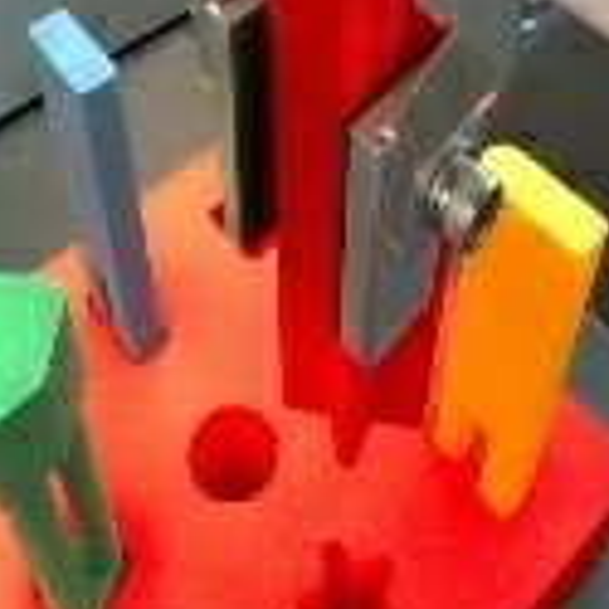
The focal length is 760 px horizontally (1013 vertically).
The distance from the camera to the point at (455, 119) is 12.4 centimeters.
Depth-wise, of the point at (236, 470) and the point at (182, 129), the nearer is the point at (236, 470).
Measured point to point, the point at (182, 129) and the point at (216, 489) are 21.9 centimeters apart.
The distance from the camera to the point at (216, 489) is 33.0 centimeters.
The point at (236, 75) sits 14.0 centimeters from the camera.
